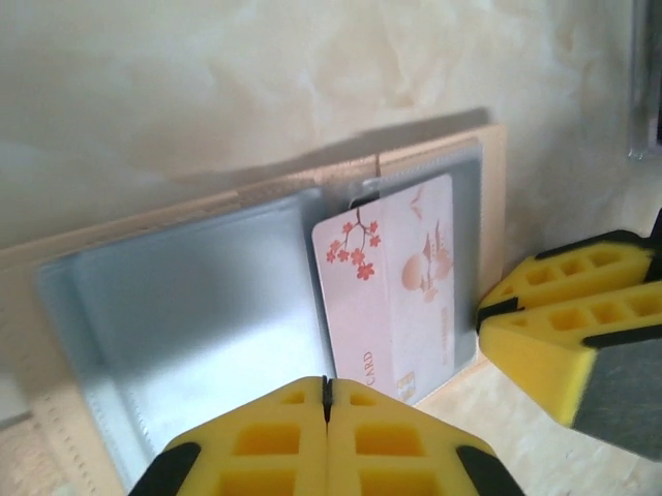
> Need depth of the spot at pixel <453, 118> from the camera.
~141 millimetres.
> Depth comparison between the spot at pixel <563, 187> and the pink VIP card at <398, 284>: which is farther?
The spot at pixel <563, 187>.
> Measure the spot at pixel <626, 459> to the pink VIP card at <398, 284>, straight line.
~307 millimetres.
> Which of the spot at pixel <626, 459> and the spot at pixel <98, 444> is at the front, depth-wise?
The spot at pixel <98, 444>.
